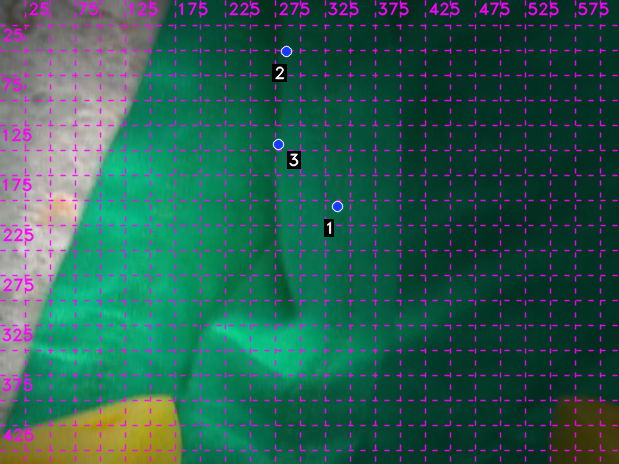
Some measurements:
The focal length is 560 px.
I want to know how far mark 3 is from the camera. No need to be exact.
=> That's 5 in.
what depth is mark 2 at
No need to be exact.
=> Somewhere near 5 in.
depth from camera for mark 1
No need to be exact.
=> 5 in from the camera.
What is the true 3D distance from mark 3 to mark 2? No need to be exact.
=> roughly 1 in
